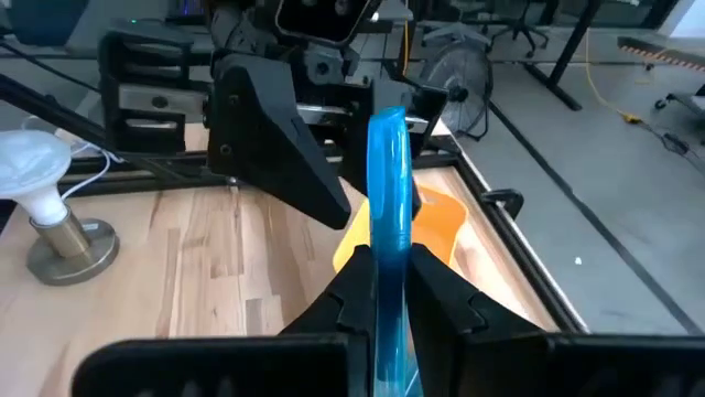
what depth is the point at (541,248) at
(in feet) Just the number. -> 6
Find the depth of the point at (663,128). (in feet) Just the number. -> 9
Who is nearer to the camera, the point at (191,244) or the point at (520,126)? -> point at (191,244)
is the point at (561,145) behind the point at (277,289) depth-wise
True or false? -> True.
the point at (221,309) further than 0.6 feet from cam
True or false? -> True.
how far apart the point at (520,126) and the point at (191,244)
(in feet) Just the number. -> 8
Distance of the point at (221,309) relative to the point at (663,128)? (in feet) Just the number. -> 11
